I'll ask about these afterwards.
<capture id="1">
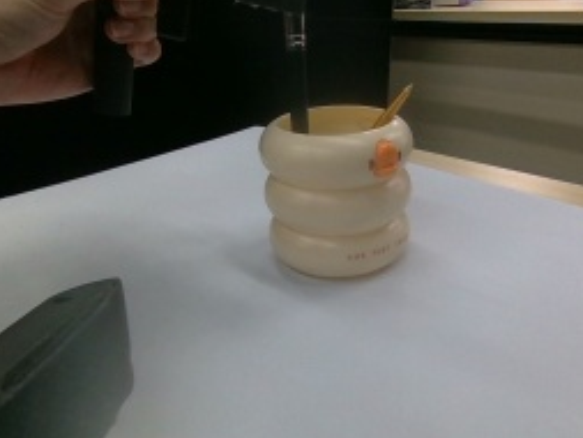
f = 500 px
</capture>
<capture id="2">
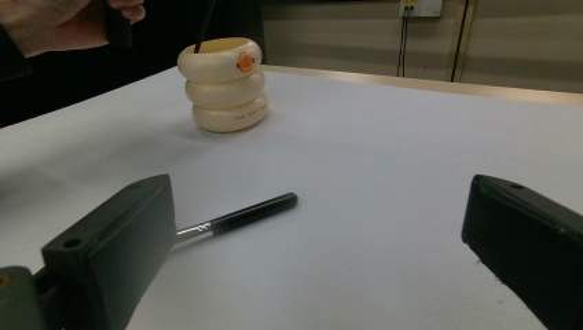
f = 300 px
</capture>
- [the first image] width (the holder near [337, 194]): 9.7 centimetres
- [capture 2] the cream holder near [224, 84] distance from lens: 34.6 centimetres
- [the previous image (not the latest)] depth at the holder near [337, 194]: 31.3 centimetres
